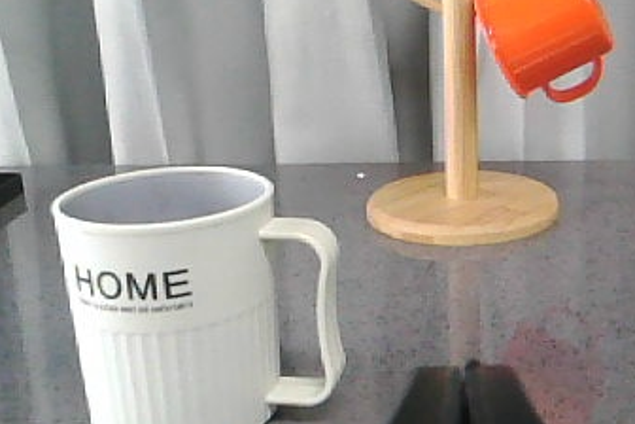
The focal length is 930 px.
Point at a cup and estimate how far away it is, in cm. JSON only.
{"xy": [191, 309], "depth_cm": 34.2}
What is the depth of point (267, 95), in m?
0.79
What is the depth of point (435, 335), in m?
0.46
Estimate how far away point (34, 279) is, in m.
0.54
